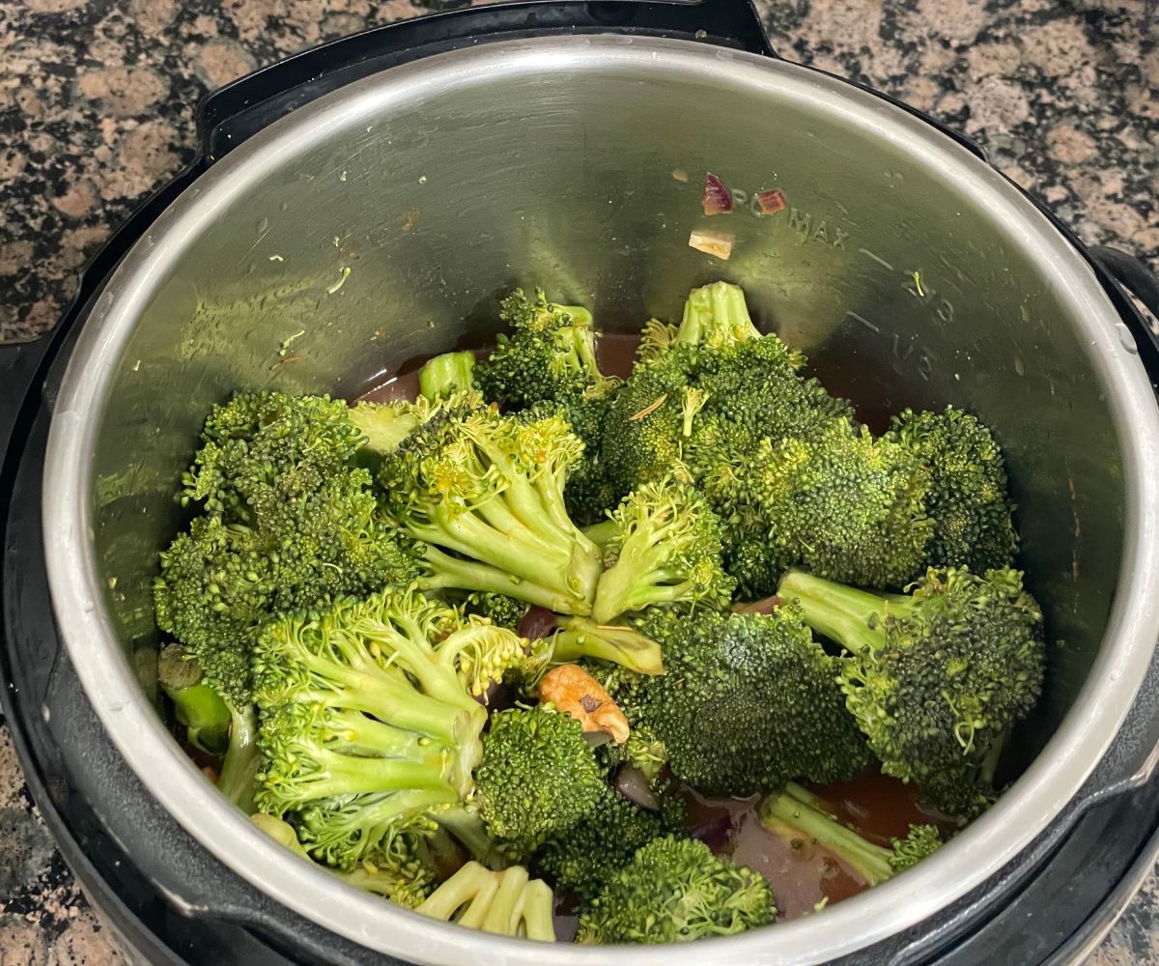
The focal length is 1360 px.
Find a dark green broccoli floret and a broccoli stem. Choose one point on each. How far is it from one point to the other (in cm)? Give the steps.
Dark green broccoli floret: pixel (268, 542), depth: about 28.5 cm
Broccoli stem: pixel (494, 582), depth: about 30.3 cm
Difference in the image plane: about 4.7 cm
Depth difference = 30.3 - 28.5 = 1.8 cm
Total distance = sqrt(difference in the image plane^2 + depth difference^2) = sqrt(4.7^2 + 1.8^2) = 5.0 cm
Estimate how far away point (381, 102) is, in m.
0.29
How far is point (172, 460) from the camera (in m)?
0.29
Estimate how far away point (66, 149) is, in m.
0.36
